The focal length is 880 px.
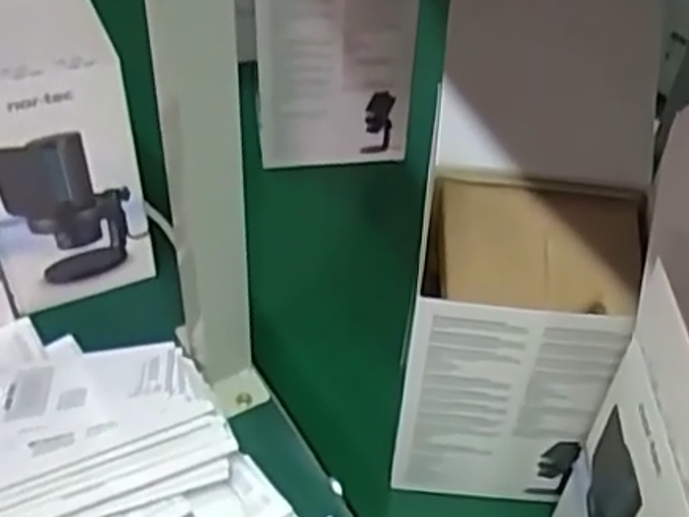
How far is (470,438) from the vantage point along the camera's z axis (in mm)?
614

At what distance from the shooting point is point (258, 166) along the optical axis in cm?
90.8

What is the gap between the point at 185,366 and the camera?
717 mm

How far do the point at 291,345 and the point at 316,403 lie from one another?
72 millimetres

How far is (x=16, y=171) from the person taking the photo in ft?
2.146

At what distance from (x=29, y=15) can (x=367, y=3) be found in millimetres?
304

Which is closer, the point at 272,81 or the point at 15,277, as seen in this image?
the point at 15,277

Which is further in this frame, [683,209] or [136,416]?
[136,416]

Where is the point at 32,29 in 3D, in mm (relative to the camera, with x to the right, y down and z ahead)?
(-203, -151, 591)

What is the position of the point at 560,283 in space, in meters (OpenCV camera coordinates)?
(0.137, 0.016, 0.547)

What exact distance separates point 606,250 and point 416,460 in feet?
0.679

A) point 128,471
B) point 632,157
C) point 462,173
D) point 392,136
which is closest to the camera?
point 462,173

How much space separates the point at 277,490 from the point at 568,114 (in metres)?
0.360

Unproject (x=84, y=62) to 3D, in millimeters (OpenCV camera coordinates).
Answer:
(-176, -134, 613)

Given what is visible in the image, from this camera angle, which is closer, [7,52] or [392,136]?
[7,52]

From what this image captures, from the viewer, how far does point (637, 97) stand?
643 mm

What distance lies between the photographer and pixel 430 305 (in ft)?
1.680

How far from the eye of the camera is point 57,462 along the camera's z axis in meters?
0.644

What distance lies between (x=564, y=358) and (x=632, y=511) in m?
0.095

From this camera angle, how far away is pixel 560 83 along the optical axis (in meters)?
0.648

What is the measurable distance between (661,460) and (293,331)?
458 millimetres

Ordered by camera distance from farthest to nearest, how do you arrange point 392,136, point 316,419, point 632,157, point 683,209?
point 392,136 > point 316,419 > point 632,157 > point 683,209

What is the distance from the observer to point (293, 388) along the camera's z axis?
807 mm
